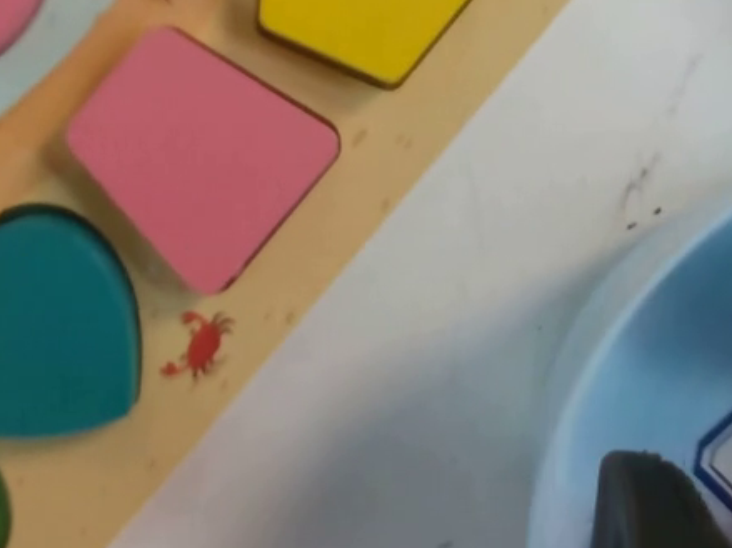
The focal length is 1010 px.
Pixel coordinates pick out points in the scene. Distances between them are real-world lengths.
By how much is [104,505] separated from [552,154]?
3.85 inches

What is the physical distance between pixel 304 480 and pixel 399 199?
0.172ft

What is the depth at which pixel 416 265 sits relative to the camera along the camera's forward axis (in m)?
0.173

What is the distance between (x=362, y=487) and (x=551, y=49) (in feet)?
0.268

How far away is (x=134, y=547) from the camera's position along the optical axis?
17.8 cm

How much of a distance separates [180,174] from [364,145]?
0.100 feet

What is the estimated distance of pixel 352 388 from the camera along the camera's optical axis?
0.577 feet

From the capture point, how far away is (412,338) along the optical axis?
17.5 cm

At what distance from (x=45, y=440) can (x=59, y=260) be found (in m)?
0.033

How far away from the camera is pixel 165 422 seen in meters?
0.174

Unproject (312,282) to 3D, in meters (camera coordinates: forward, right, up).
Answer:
(0.172, -0.009, -0.001)

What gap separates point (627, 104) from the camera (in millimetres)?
170

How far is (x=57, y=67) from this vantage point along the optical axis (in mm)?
161

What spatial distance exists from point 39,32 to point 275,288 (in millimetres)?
54

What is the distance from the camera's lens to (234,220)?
161 millimetres

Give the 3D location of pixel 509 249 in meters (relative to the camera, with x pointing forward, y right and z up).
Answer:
(0.173, 0.025, 0.004)

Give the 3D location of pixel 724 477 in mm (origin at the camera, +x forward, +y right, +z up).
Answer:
(158, 56, -32)

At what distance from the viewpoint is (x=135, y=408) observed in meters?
0.173
